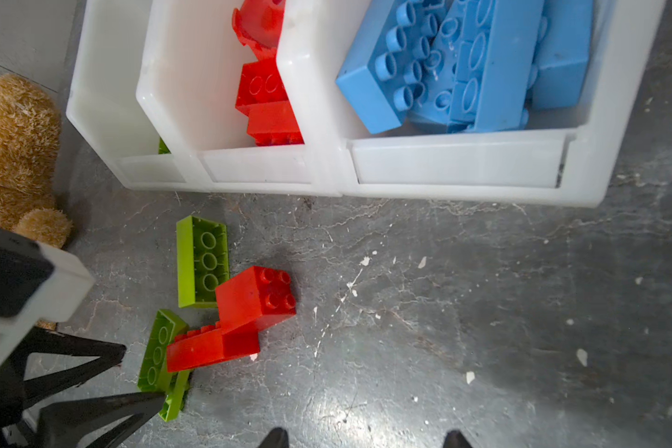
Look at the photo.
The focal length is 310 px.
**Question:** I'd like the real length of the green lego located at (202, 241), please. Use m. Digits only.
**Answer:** 0.066

